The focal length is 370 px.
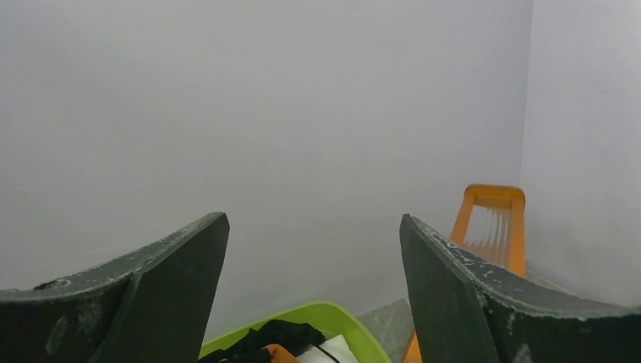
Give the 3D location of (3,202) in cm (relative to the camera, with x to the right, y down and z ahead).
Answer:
(-46.6, 3.1, 54.1)

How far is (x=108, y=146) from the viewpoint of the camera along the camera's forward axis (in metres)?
0.575

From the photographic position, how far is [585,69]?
2.455 feet

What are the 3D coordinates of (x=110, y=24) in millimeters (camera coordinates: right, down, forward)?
(-308, -230, 535)

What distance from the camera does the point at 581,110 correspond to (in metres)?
0.775

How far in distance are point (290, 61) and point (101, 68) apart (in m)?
0.296

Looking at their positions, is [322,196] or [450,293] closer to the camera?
[450,293]

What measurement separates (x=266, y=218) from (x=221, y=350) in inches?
9.95

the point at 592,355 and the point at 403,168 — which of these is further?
the point at 403,168

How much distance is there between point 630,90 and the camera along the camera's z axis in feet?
2.244

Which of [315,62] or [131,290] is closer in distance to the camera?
[131,290]

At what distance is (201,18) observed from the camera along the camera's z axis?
57.9cm

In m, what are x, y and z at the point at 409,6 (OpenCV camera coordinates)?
(0.177, -0.347, 0.714)

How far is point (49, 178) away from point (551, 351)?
26.44 inches

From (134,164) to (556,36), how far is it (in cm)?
90.0

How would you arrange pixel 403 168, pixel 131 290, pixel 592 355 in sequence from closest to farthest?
pixel 592 355
pixel 131 290
pixel 403 168

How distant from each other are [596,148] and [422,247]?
2.830ft

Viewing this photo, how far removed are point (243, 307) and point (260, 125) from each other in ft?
1.190

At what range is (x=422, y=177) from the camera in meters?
0.828

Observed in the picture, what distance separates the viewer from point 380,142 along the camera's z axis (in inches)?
30.07

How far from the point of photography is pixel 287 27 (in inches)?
24.93

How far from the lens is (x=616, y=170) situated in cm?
73.6

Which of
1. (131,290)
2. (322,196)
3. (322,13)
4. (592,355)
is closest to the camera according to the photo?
(592,355)
